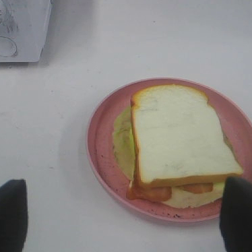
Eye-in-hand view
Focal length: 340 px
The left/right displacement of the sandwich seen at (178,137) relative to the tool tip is 2.6 in right.
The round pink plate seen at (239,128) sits 13.9 in from the gripper's fingertips.
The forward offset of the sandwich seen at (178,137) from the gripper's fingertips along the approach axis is 9.6 in.
